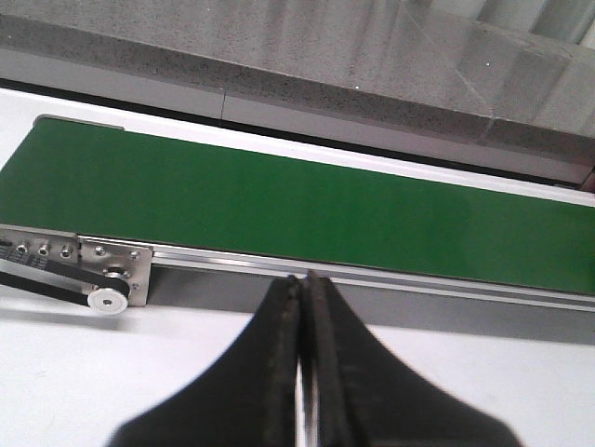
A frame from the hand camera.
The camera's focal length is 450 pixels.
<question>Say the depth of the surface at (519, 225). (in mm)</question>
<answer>approximately 481 millimetres</answer>
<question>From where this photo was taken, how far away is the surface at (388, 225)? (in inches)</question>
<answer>approximately 16.9 inches</answer>
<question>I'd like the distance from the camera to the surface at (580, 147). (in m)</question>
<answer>approximately 0.688 metres</answer>
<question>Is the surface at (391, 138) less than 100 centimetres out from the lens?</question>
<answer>yep</answer>
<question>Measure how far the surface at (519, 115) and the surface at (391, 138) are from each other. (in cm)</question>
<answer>approximately 19.2 centimetres</answer>
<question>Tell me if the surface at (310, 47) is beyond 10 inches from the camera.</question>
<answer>yep</answer>
